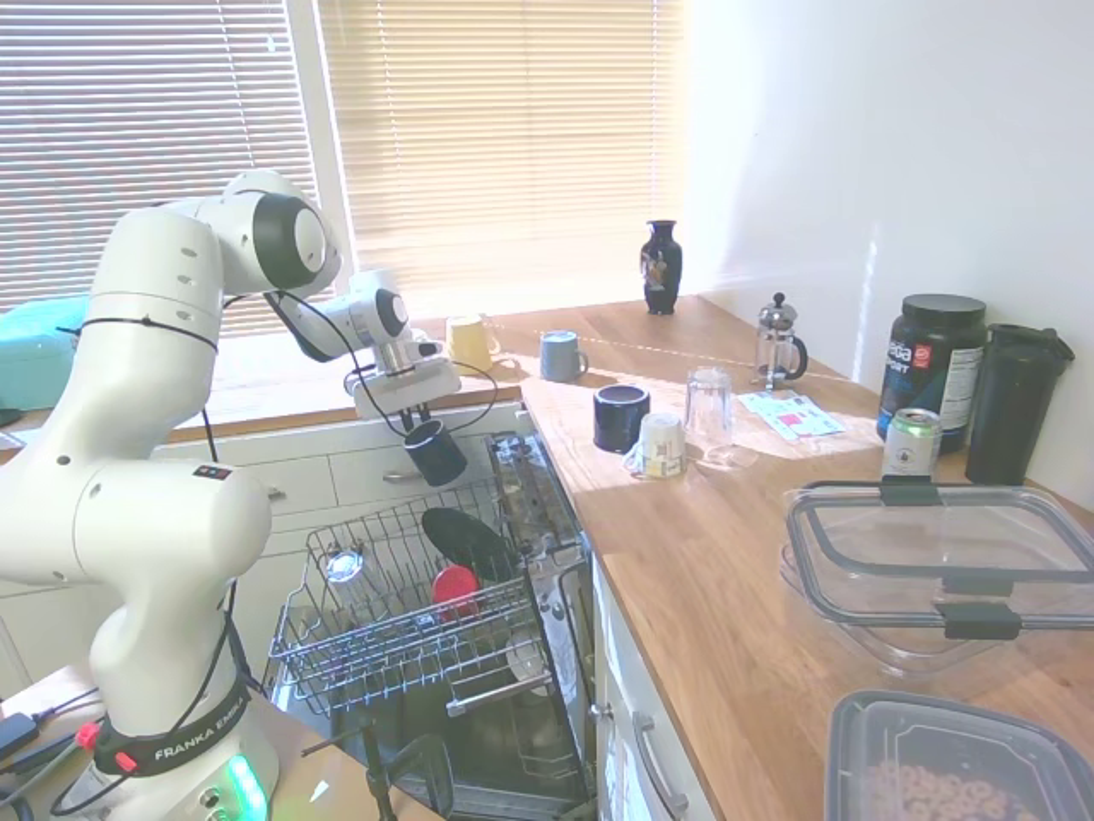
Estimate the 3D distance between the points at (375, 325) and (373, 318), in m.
0.012
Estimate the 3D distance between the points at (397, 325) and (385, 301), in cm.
4.4
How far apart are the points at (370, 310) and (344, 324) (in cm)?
4.8
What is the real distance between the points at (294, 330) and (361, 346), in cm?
11.2
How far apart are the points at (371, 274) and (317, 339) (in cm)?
16.0
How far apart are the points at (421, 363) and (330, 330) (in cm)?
18.5
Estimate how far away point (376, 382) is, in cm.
123.1
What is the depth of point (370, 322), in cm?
110.0
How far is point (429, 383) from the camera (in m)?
1.249
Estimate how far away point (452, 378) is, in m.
1.254
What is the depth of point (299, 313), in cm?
102.1
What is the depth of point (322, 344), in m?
1.106
